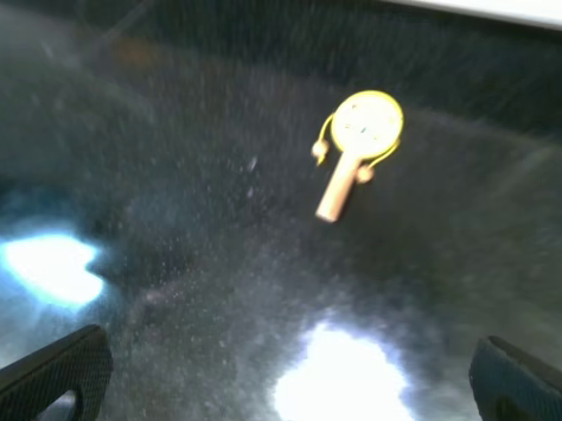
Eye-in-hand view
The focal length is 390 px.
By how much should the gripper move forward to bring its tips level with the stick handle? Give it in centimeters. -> About 19.2 cm
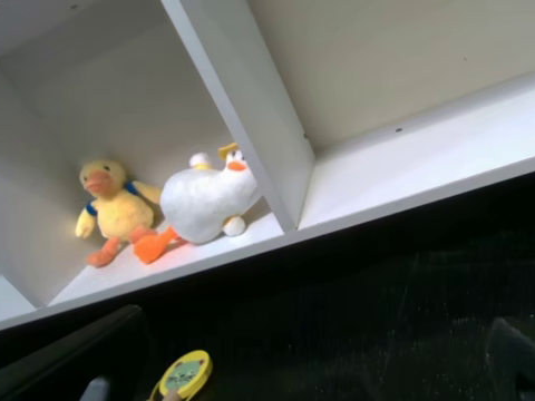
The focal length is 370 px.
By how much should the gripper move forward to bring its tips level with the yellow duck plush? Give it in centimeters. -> About 31.9 cm
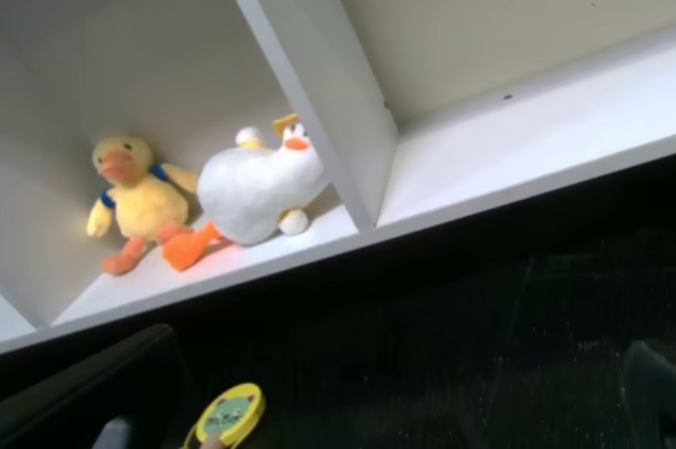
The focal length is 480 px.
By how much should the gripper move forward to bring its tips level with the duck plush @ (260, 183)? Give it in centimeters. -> About 23.9 cm
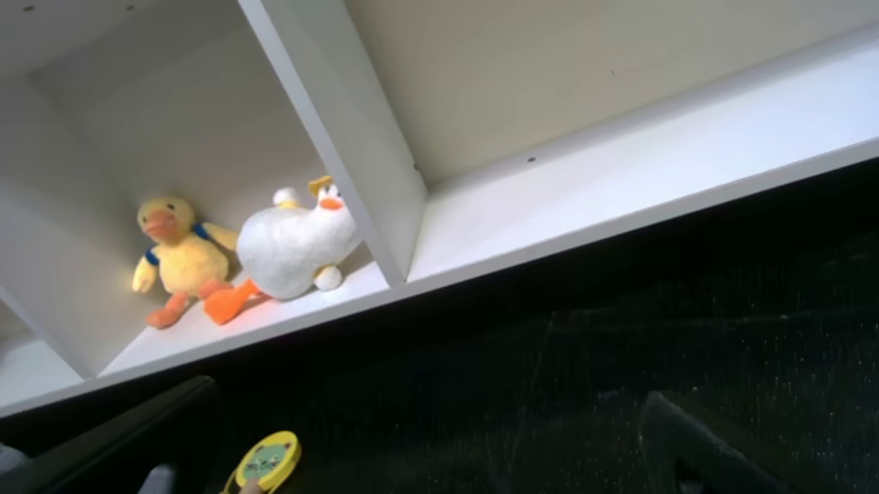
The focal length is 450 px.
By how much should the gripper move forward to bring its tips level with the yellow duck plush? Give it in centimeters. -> About 32.1 cm
